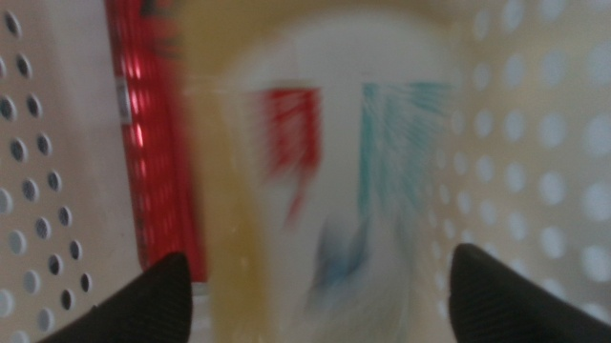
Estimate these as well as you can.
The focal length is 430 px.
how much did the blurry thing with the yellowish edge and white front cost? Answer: can't tell from a photo
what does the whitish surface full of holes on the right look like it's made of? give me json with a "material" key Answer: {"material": "plastic, by the look of it"}
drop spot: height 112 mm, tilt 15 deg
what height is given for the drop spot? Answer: 112 mm
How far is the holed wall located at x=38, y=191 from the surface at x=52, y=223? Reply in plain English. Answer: Between the holed wall located at x=38, y=191 and the surface at x=52, y=223, the distance is 0.6 inches.
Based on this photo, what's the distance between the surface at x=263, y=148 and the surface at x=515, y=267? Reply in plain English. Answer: A string stretched from the surface at x=263, y=148 to the surface at x=515, y=267 would measure 5.7 inches.
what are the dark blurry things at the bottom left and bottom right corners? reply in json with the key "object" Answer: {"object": "gripper fingers"}
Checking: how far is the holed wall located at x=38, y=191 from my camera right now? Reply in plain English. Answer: From the lens, the holed wall located at x=38, y=191 is about 7.1 inches away.
